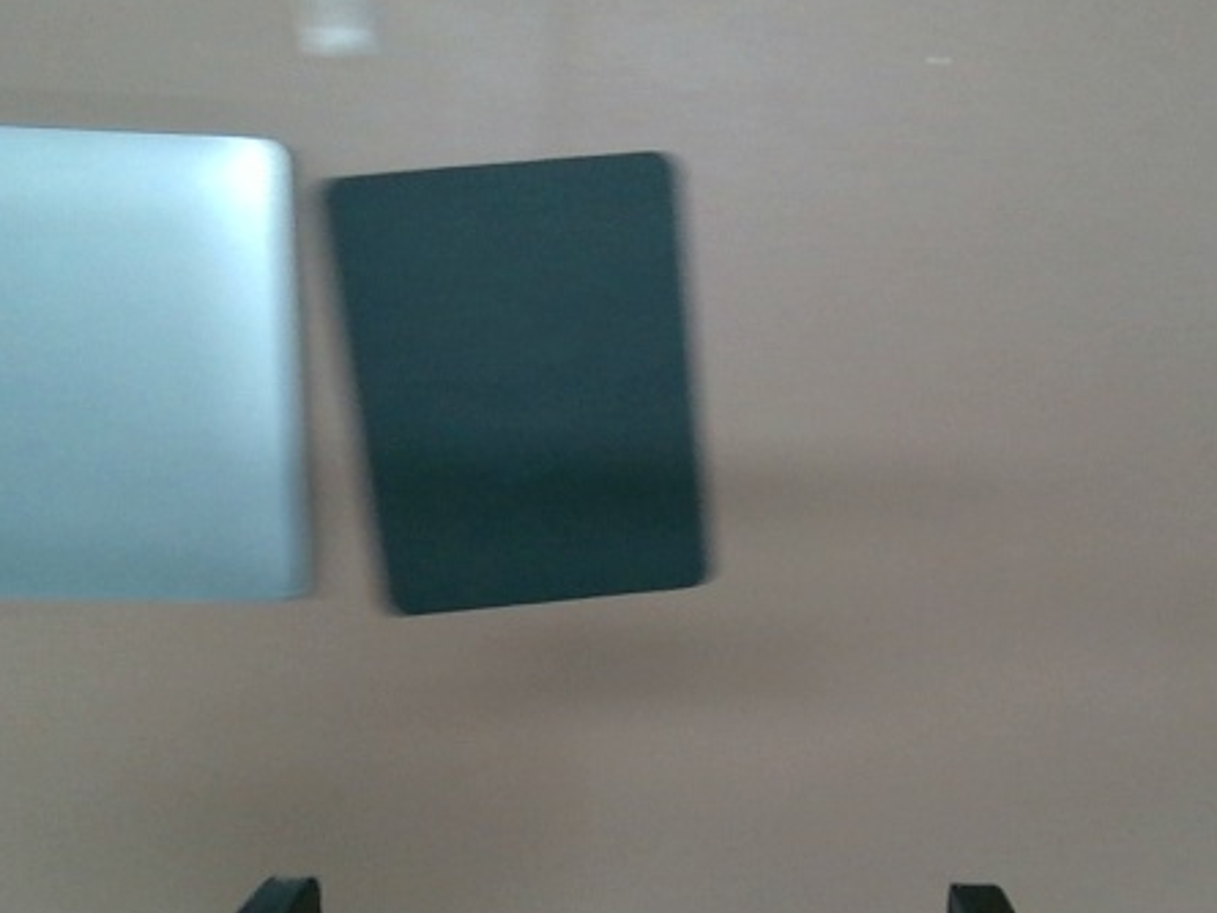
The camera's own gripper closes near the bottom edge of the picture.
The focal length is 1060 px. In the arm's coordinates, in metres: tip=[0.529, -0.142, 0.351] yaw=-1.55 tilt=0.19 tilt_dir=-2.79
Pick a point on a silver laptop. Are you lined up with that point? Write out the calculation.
Silver laptop: pixel (58, 315)
Spot straight below the gripper: (632, 437)
Offset right in the picture ≈ -0.251 m
Offset up in the picture ≈ 0.066 m
Picture right, in the arm's axes = (cos(yaw), sin(yaw)) = (cos(-1.55), sin(-1.55)) = (0.021, -1.000)
Picture up, in the arm's axes = (-sin(yaw), cos(yaw)) = (1.000, 0.021)
Move = offset right × picture right + offset up × picture up = -0.251 × (0.021, -1.000) + 0.066 × (1.000, 0.021) = (0.061, 0.252) m
Goal = tip + move = (0.529, -0.142) + (0.061, 0.252) = (0.590, 0.110) m
Distance to move = √(0.061² + 0.252²) = 0.259 m
Lined up (within 0.02 m)? 0.259 ≥ 0.02, so no
